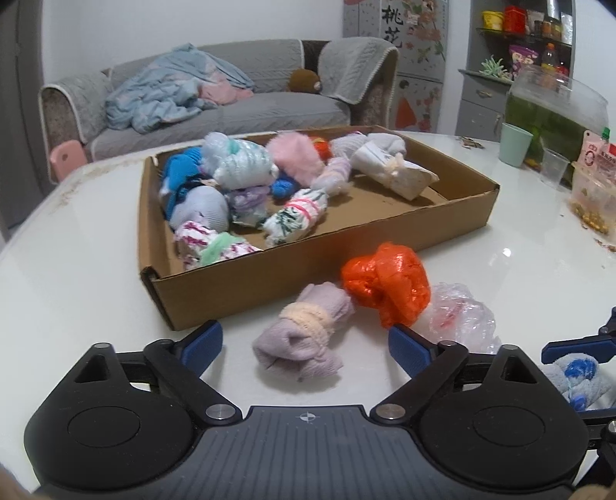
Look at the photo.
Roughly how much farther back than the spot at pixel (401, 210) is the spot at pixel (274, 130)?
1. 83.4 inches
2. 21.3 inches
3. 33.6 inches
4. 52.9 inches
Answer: 3
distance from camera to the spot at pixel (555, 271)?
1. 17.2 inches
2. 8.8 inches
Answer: 2
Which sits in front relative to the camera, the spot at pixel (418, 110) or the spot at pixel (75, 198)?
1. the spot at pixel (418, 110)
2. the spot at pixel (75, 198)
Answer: 2
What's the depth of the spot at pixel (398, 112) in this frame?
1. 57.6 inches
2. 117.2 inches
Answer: 1
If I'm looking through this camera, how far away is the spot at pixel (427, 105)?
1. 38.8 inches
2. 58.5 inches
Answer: 2
